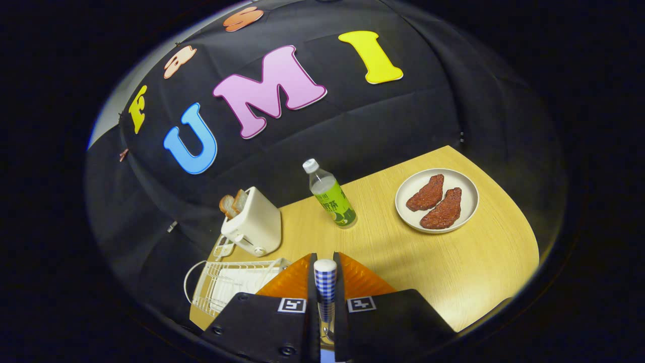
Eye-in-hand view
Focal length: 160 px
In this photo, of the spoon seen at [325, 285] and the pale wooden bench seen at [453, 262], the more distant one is the pale wooden bench.
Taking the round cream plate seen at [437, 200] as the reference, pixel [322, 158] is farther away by 0.270 metres.
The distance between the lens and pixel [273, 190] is 0.647 metres.
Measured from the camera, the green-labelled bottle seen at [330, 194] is 0.324 metres away.
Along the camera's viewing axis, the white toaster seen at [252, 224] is 0.373 metres out.
